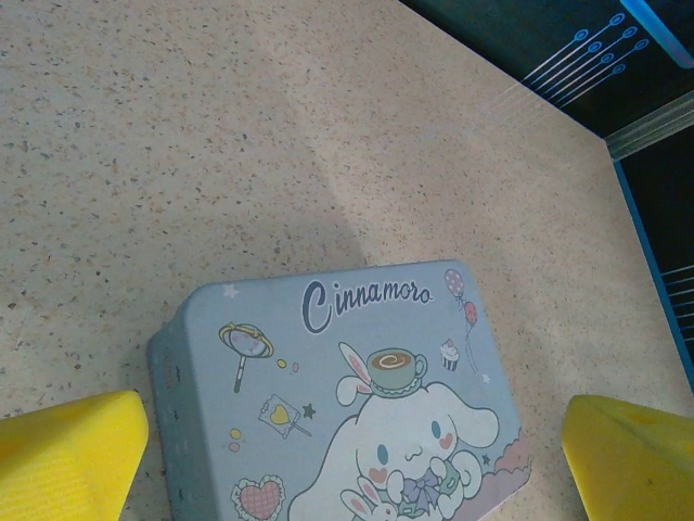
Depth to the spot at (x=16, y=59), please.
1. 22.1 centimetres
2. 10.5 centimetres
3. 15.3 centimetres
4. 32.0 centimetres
1
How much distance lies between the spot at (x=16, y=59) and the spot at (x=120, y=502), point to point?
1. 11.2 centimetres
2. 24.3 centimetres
2
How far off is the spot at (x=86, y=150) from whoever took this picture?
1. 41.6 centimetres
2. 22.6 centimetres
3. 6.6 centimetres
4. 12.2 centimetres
2
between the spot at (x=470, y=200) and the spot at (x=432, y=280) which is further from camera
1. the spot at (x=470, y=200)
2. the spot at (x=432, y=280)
1
